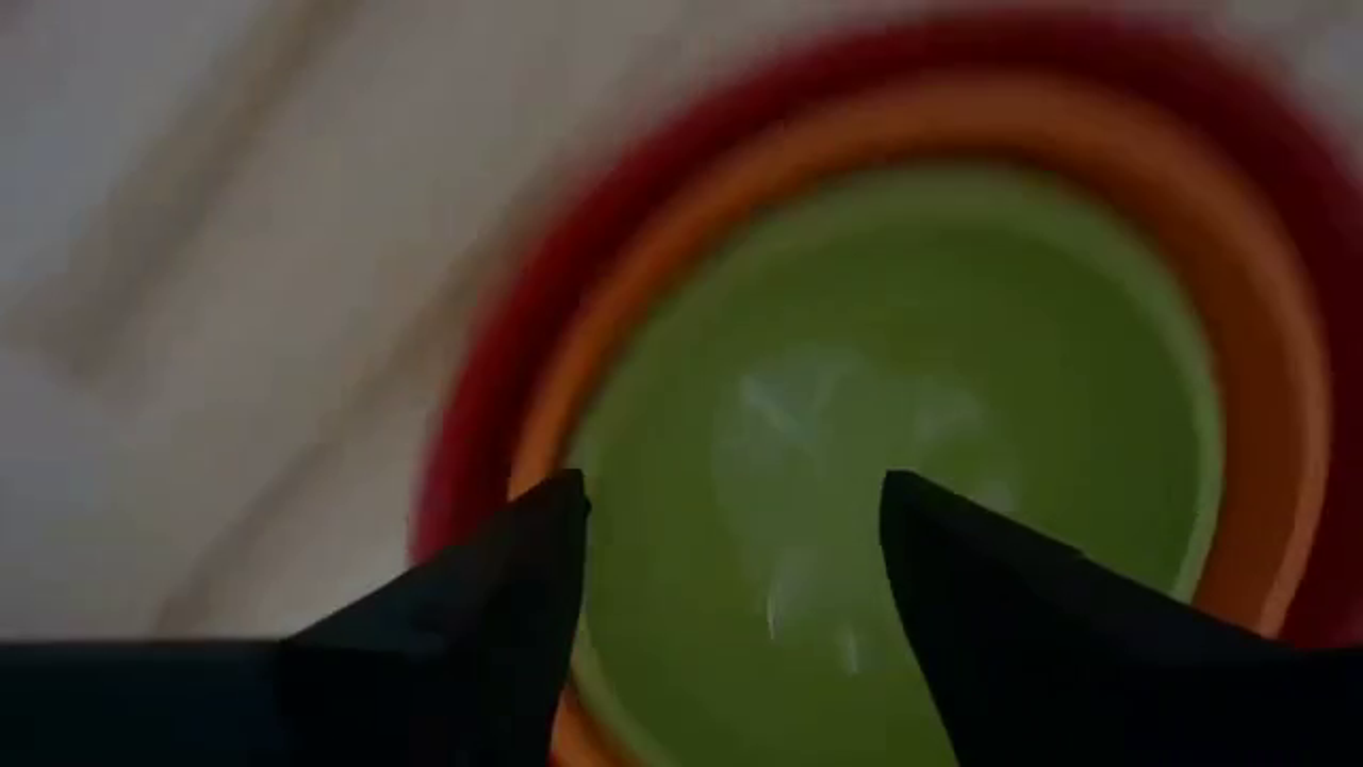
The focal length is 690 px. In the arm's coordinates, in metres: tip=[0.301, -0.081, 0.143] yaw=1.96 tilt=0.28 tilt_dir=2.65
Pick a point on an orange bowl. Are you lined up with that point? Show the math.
Orange bowl: pixel (1257, 363)
Going straight down, the gripper lands at: (627, 374)
Error right in the picture ≈ 0.164 m
Error up in the picture ≈ 0.013 m
Picture right, in the arm's axes = (cos(yaw), sin(yaw)) = (cos(1.96), sin(1.96)) = (-0.379, 0.925)
Picture up, in the arm's axes = (-sin(yaw), cos(yaw)) = (-0.925, -0.379)
Move = error right × picture right + error up × picture up = 0.164 × (-0.379, 0.925) + 0.013 × (-0.925, -0.379) = (-0.074, 0.147) m
Goal = tip + move = (0.301, -0.081) + (-0.074, 0.147) = (0.227, 0.066) m
Distance to move = √((-0.074)² + 0.147²) = 0.165 m
Lined up (within 0.02 m)? 0.165 ≥ 0.02, so no
